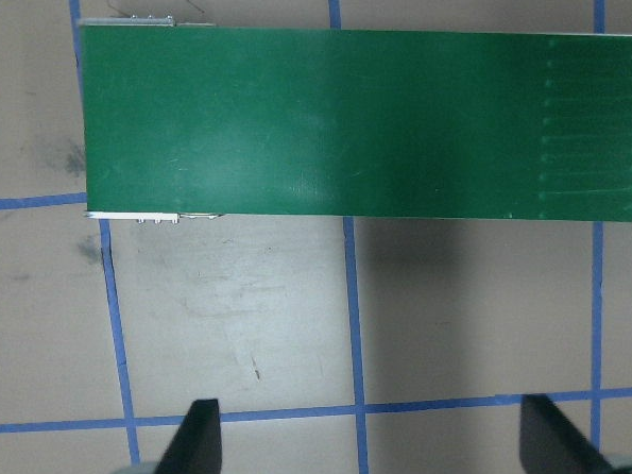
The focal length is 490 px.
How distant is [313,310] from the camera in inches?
19.51

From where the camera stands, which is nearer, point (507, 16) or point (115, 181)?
point (115, 181)

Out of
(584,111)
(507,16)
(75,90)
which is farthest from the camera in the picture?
(75,90)

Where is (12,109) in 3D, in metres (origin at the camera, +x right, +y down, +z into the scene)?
(-0.294, -0.123, 0.480)

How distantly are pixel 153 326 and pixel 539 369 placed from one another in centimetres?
39.4

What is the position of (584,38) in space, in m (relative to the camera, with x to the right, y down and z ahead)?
(0.215, -0.158, 0.383)

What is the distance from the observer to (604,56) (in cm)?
38.4

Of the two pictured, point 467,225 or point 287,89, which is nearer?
point 287,89

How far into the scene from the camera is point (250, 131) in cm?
40.3

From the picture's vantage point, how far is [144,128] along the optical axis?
0.405 meters

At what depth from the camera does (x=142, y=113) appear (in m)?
0.403

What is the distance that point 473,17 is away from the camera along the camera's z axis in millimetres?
447

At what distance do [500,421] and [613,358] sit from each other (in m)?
0.130

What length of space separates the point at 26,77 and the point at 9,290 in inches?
8.39

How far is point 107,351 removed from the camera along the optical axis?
0.512 meters

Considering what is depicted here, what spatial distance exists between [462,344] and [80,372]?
1.291 ft

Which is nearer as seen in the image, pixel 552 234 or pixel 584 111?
pixel 584 111

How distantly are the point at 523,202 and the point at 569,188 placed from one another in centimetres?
4.0

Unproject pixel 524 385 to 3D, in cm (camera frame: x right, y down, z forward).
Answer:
(21.2, 15.1, 49.7)

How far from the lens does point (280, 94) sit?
0.398 meters

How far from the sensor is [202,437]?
127 mm

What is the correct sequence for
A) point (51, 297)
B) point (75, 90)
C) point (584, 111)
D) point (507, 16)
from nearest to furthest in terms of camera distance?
point (584, 111) → point (507, 16) → point (75, 90) → point (51, 297)

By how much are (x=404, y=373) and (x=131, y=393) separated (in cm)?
28.3
